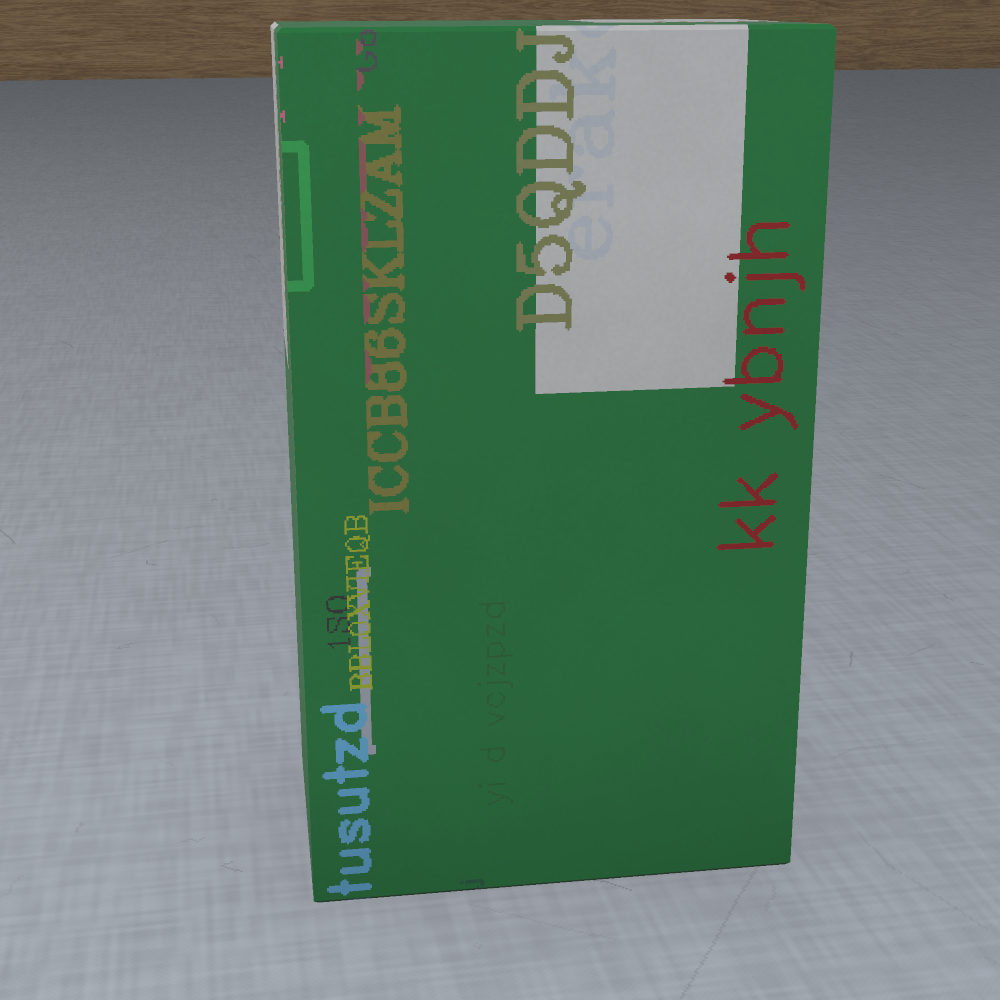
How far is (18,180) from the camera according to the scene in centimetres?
149.3

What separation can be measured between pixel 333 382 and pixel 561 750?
3.21 inches

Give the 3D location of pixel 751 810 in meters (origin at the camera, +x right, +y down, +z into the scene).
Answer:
(0.048, 0.059, 0.312)

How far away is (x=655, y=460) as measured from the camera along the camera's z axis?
0.288 meters

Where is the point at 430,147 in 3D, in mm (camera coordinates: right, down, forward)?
(-11, -57, 266)

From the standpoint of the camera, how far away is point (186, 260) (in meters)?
1.041

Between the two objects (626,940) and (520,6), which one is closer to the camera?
(626,940)

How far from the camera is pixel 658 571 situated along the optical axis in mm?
294

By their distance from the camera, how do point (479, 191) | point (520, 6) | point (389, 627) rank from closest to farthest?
1. point (479, 191)
2. point (389, 627)
3. point (520, 6)

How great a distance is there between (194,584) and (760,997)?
0.242m

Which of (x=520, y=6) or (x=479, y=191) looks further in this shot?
(x=520, y=6)

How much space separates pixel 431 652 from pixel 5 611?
200 mm

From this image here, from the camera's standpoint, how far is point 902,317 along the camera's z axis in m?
0.850

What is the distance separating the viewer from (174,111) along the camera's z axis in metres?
2.366

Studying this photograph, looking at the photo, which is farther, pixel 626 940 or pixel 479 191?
pixel 626 940

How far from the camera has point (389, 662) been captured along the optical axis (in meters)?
0.292

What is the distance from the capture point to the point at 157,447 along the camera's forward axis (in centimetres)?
61.1

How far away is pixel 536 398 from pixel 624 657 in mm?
52

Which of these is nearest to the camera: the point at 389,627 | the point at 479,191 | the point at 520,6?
the point at 479,191

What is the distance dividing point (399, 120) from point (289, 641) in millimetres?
195

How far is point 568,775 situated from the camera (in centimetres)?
30.4

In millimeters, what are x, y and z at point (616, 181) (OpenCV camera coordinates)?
(19, -53, 272)
